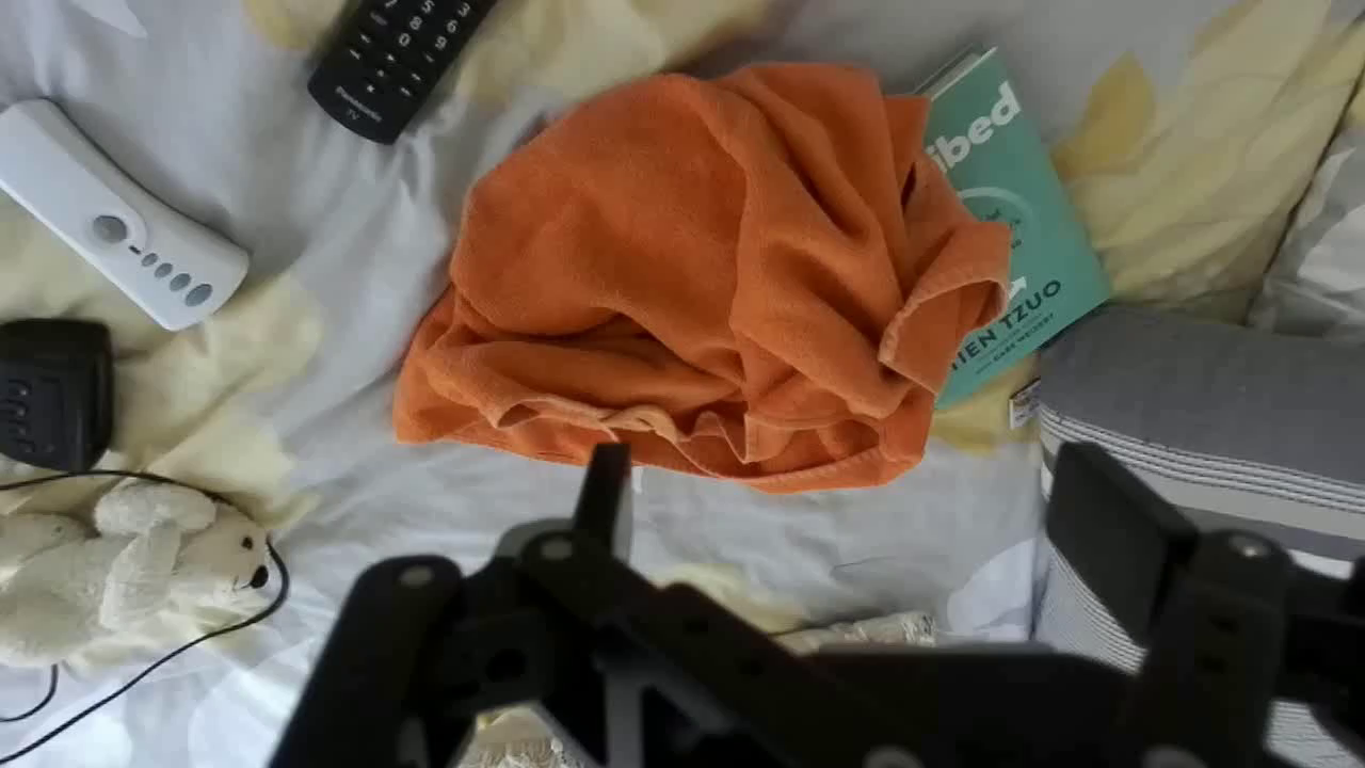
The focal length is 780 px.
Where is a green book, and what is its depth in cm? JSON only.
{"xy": [1028, 235], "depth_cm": 54.7}
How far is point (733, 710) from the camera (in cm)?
7.8
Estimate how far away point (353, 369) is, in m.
0.512
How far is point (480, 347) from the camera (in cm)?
45.2
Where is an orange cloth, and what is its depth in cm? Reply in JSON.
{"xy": [660, 245], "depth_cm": 43.5}
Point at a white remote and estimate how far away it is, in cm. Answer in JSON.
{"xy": [119, 217], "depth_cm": 41.6}
